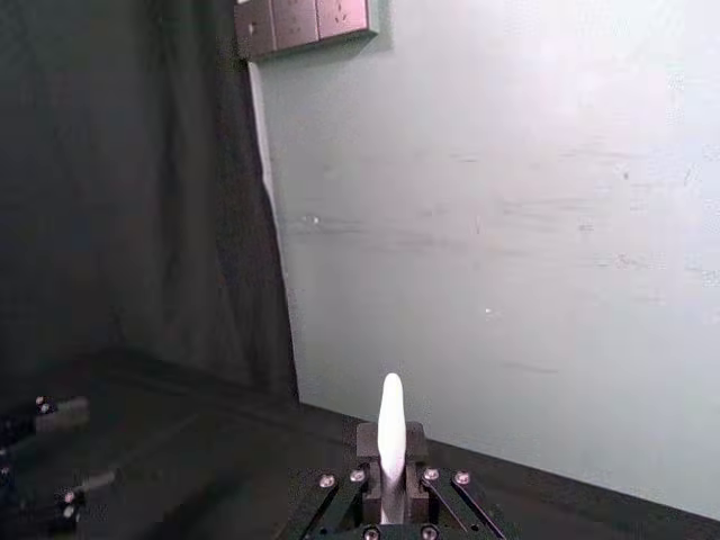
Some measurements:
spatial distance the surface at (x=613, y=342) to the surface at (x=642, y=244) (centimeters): 14.6
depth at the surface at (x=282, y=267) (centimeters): 90.4
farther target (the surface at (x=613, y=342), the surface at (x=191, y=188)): surface at (x=191, y=188)
